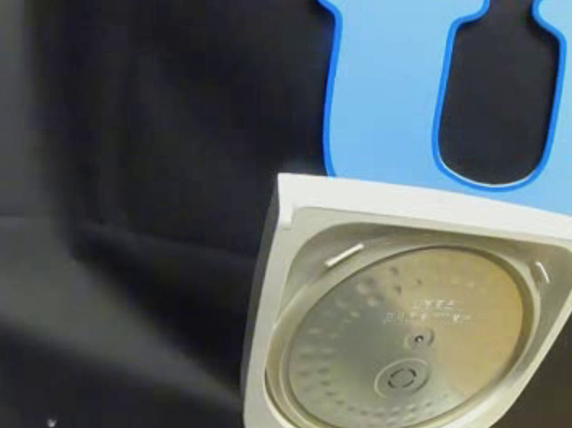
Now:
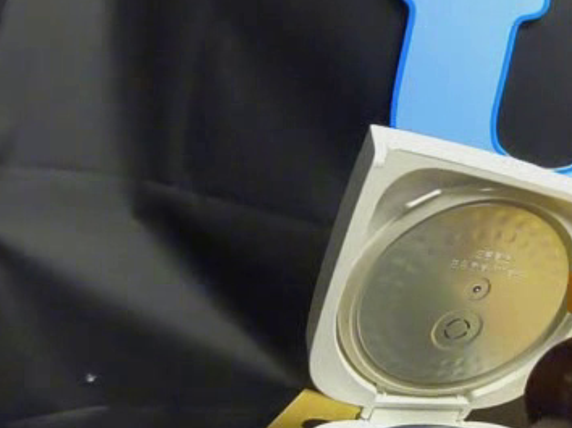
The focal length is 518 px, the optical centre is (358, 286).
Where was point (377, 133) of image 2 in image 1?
[285, 186]
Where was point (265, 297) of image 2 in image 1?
[216, 330]
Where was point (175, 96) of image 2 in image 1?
[100, 129]
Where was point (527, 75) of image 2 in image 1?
[469, 81]
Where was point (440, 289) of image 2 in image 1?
[378, 342]
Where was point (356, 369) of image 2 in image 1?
[296, 425]
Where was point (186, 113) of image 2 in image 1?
[113, 147]
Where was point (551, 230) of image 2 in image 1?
[499, 270]
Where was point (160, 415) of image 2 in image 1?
out of view
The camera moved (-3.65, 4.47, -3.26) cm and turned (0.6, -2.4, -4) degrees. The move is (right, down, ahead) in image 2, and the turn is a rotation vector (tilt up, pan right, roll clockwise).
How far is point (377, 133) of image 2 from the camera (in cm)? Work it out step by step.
Match in image 1: (285, 186)
Lens distortion: too large to triangulate
Depth ≈ 32.0 cm
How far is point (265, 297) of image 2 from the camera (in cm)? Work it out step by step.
Match in image 1: (216, 330)
Lens distortion: too large to triangulate
Depth ≈ 67.0 cm
